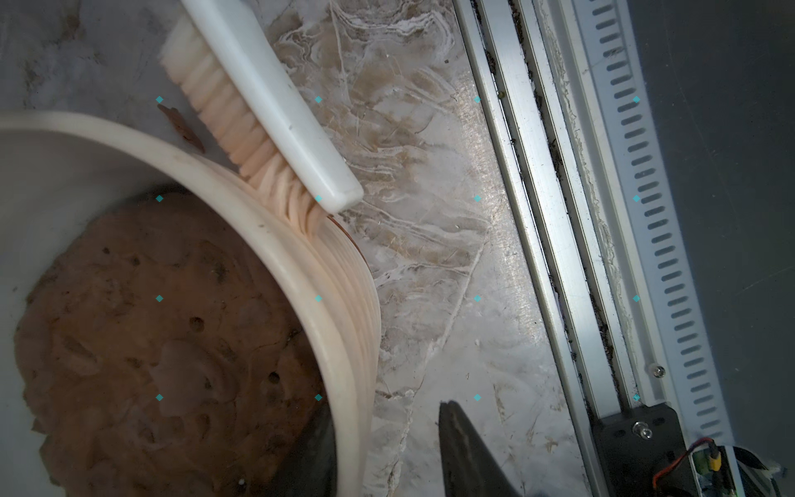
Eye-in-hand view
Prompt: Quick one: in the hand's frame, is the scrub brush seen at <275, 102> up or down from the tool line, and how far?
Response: The up/down move of the end effector in its own frame that lines it up with the scrub brush seen at <275, 102> is 8.9 cm up.

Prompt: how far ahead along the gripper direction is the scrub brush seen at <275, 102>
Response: The along-axis distance from the fingertips to the scrub brush seen at <275, 102> works out to 3.7 cm.

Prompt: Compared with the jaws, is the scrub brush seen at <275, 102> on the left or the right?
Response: From the hand's current position, the scrub brush seen at <275, 102> is to the left.

